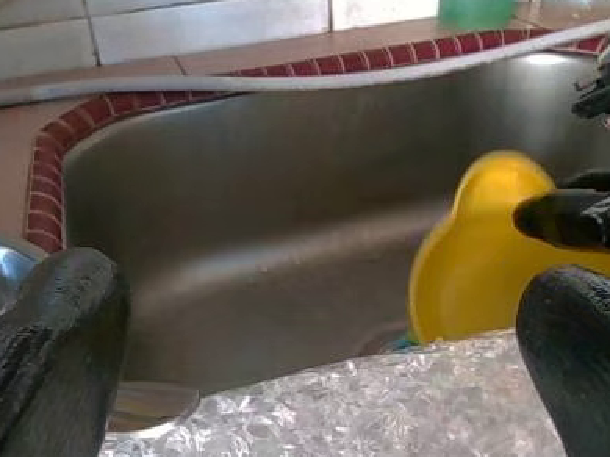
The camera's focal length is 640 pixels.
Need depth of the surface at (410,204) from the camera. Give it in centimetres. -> 52.6 centimeters
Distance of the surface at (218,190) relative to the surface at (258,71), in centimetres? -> 9.1 centimeters
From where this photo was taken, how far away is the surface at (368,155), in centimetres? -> 49.4 centimeters
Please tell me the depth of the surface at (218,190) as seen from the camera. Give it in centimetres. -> 46.0 centimeters
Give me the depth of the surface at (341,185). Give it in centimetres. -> 49.8 centimeters
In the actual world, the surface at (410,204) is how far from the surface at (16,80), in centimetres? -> 32.1 centimeters
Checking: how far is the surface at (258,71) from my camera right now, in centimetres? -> 46.2 centimeters
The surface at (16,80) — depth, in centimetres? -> 46.2 centimeters
